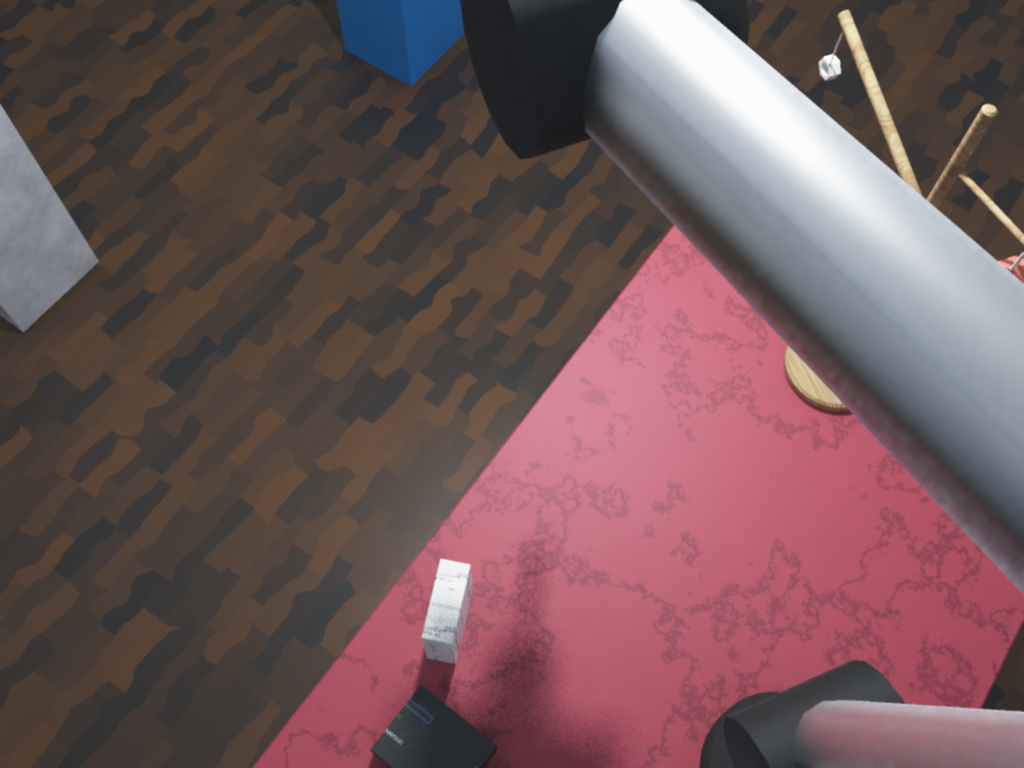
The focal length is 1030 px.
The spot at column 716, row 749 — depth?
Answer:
91.8 cm
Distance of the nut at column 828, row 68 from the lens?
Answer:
96.0 cm
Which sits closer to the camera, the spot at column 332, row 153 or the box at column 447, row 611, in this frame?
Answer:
The box at column 447, row 611
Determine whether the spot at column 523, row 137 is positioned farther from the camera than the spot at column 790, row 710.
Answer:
No
